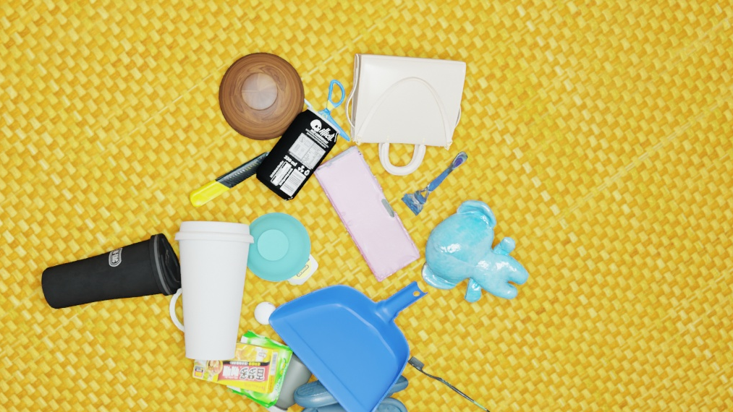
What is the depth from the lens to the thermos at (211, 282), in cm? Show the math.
Opposite edges: (215, 221), (205, 360)
Real size across the view ≈ 23.2 cm
Size in pixels = sqrt((215 - 205)^2 + (360 - 221)^2) = 139 px
Focal length ≈ 660 px
Depth = focal length * real size / size in pixels = 660 * 23.2 / 139 = 110.2 cm
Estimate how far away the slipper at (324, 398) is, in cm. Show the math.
Opposite edges: (293, 397), (407, 379)
Real size across the view ≈ 19.9 cm
Size in pixels = sqrt((407 - 293)^2 + (397 - 379)^2) = 115 px
Depth = focal length * real size / size in pixels = 660 * 19.9 / 115 = 114.2 cm
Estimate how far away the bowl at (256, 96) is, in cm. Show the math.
Opposite edges: (261, 52), (261, 140)
Real size across the view ≈ 14.6 cm
Size in pixels = 140 - 52 = 88 px
Depth = focal length * real size / size in pixels = 660 * 14.6 / 88 = 109.5 cm
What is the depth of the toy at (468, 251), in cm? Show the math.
Opposite edges: (422, 273), (528, 273)
Real size across the view ≈ 18.5 cm
Size in pixels = 528 - 422 = 106 px
Depth = focal length * real size / size in pixels = 660 * 18.5 / 106 = 115.2 cm
